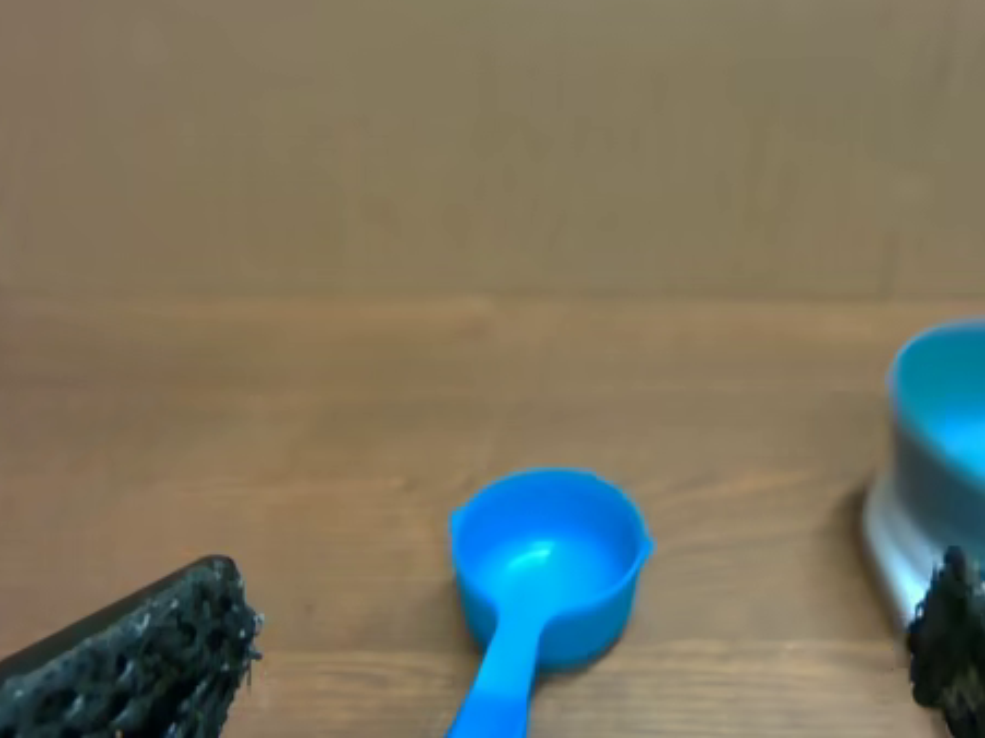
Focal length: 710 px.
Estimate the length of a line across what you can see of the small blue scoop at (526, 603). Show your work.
Actual span ≈ 7.1 cm
Endpoints: (464, 602), (630, 606)
Span in the image = √((630 − 464)² + (606 − 602)²) = 166 px
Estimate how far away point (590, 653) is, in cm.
31.1
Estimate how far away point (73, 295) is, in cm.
62.5
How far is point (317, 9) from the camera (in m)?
0.525
